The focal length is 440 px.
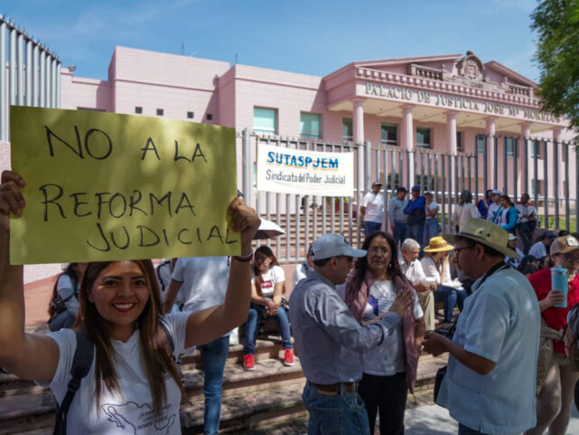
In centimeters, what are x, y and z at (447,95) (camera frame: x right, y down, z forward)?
(820, -633, 2288)

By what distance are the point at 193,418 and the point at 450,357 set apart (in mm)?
2710

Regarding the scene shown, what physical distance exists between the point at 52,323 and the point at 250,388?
7.48 feet

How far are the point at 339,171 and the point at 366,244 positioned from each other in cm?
639

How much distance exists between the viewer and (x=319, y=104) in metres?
22.6

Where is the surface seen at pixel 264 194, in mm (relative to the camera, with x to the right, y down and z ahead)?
(-933, -831, 16079)

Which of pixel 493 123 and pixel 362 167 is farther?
pixel 493 123

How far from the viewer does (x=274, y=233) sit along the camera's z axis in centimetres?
405

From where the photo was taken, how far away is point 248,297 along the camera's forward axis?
1.78 meters

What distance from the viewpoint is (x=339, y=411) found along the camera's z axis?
253 cm

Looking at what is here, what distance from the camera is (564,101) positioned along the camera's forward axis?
13127mm

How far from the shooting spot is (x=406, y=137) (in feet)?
72.6

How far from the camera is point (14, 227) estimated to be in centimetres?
131

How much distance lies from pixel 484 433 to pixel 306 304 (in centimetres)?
115

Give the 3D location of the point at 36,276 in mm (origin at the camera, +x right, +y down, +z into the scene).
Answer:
(-5074, 1177, 8694)

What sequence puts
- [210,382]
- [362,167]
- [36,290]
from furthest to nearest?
[362,167] > [36,290] > [210,382]

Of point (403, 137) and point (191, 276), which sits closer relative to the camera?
point (191, 276)

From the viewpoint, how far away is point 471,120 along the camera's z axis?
2517 centimetres

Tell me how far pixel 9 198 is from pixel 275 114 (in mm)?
21154

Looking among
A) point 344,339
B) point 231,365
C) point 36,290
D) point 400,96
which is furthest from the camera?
point 400,96

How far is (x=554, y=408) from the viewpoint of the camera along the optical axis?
3638mm

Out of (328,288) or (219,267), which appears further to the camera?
(219,267)

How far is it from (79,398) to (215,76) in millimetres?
22592
